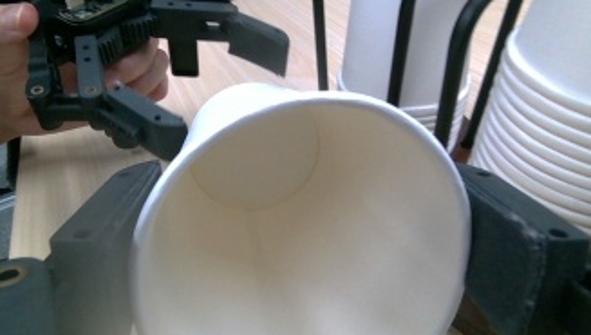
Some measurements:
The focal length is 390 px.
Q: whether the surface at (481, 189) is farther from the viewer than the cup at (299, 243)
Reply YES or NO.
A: NO
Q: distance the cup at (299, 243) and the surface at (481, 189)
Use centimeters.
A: approximately 6.1 cm
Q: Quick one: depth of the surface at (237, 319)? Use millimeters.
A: approximately 92 mm
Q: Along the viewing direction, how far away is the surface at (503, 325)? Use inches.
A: approximately 3.0 in
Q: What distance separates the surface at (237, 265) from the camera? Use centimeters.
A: approximately 11.3 cm
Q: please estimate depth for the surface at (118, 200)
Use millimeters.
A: approximately 73 mm
